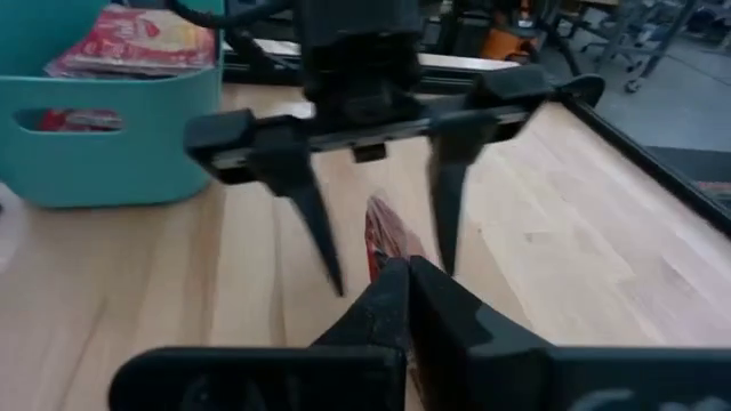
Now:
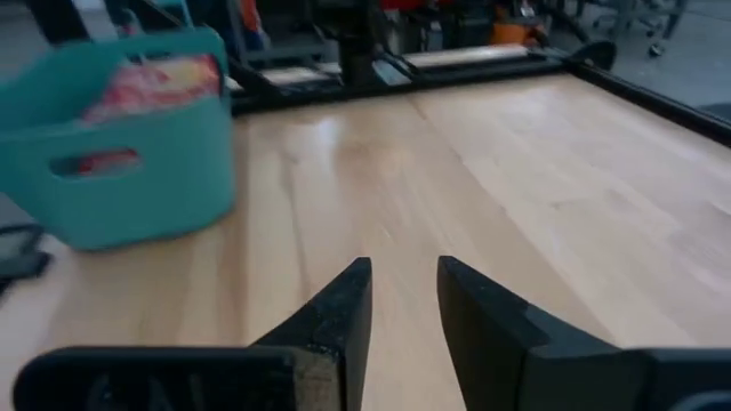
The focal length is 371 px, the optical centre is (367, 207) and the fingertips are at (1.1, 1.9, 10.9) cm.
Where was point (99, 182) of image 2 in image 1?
[71, 140]
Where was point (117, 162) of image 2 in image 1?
[94, 122]
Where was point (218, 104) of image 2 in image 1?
[213, 76]
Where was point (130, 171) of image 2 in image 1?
[109, 135]
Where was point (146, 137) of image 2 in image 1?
[135, 102]
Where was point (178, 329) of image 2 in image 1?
[139, 314]
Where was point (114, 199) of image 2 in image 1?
[85, 160]
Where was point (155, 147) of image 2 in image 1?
[142, 114]
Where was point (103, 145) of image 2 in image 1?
[83, 103]
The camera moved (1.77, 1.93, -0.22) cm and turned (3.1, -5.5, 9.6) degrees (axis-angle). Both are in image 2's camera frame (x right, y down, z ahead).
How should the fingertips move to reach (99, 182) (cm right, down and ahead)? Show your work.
Same point in image 1: (71, 140)
Lens distortion: small
Without the rotation = (71, 140) rotated by (-3.1, 5.5, -9.6) degrees = (122, 208)
Disparity in y = 208 - 182 = 26 px
Pixels from centre = 208 - 207 = 1 px
Depth = (focal length × move down - pixels from centre × move ahead) / disparity = (371 × 1.93 - 1 × (-0.22)) / 26 = (716.03 - (-0.22)) / 26 = 716.25 / 26 = 27.5 cm
Right of the camera ≈ -20.1 cm
Down from the camera ≈ -1.9 cm
Offset = (right, down, depth) - fingertips = (-20.1, -1.9, 27.5) - (1.1, 1.9, 10.9) = (-21.2, -3.8, 16.6) cm
Between the fingers? no
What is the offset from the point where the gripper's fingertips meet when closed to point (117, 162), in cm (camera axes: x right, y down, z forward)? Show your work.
Same point in image 1: (94, 122)
Lens distortion: small
Without the rotation = (94, 122) rotated by (-3.1, 5.5, -9.6) degrees = (139, 188)
Disparity in y = 188 - 162 = 26 px
Pixels from centre = 188 - 207 = -19 px
Depth = (focal length × move down - pixels from centre × move ahead) / disparity = (371 × 1.93 - (-19) × (-0.22)) / 26 = (716.03 - 4.18) / 26 = 711.85 / 26 = 27.4 cm
Right of the camera ≈ -18.7 cm
Down from the camera ≈ -3.4 cm
Offset = (right, down, depth) - fingertips = (-18.7, -3.4, 27.4) - (1.1, 1.9, 10.9) = (-19.8, -5.3, 16.5) cm
Between the fingers? no
